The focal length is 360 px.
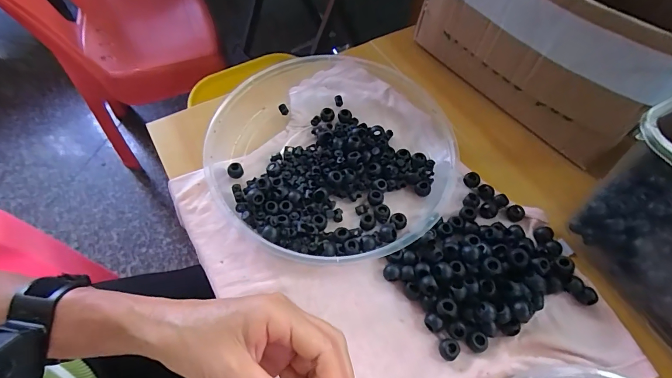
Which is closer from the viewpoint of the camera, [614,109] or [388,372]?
[388,372]

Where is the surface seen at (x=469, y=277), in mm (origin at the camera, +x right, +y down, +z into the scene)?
(110, 73, 295)

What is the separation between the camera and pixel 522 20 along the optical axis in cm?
33.0

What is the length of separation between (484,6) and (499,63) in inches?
2.34

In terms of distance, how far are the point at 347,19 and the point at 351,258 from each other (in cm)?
114.6

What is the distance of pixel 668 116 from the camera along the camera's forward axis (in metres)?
0.364

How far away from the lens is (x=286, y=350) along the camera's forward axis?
242 millimetres

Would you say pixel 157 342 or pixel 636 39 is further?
pixel 636 39

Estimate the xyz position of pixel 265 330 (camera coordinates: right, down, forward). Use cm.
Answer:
(-4.3, 8.6, 21.9)

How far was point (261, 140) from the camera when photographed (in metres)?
0.388

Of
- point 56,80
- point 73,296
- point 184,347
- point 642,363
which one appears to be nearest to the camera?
point 184,347

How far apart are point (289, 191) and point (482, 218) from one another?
0.616 feet

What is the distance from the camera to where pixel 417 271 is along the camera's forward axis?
11.83 inches

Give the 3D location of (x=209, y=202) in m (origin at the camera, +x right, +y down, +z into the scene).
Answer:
(-0.121, 0.013, 0.343)

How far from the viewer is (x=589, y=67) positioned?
0.315 meters

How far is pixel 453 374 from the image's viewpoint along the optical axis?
27.4cm

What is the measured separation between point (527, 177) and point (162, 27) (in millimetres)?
900

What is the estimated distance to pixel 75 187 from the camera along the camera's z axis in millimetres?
933

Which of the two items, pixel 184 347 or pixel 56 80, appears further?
pixel 56 80

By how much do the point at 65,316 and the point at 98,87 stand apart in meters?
0.625

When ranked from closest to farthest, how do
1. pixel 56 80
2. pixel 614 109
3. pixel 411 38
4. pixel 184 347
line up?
pixel 184 347 → pixel 614 109 → pixel 411 38 → pixel 56 80

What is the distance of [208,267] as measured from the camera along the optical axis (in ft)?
1.032

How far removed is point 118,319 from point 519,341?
297mm
